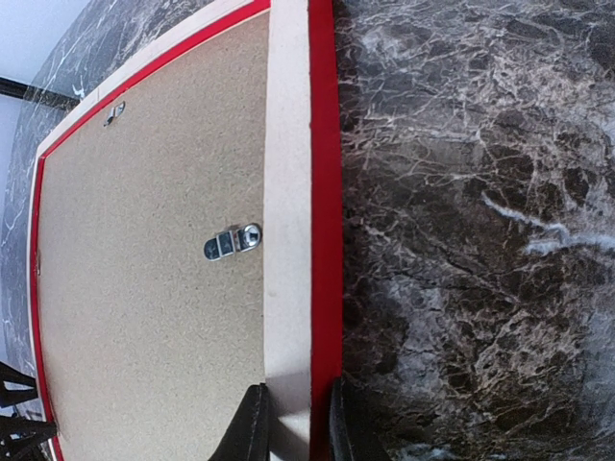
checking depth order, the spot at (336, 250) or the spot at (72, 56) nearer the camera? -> spot at (336, 250)
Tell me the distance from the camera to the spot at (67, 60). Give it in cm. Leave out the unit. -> 31.8
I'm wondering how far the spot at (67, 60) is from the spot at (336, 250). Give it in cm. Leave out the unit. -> 44.9
